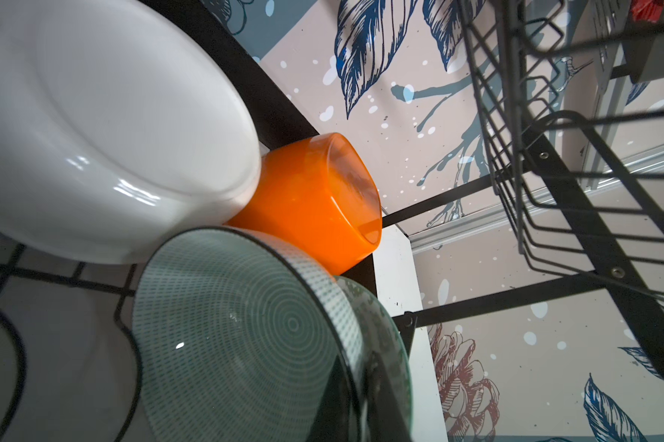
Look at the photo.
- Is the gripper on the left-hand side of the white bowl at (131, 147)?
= no
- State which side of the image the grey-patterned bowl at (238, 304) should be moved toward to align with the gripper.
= right
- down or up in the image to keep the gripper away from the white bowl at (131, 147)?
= down
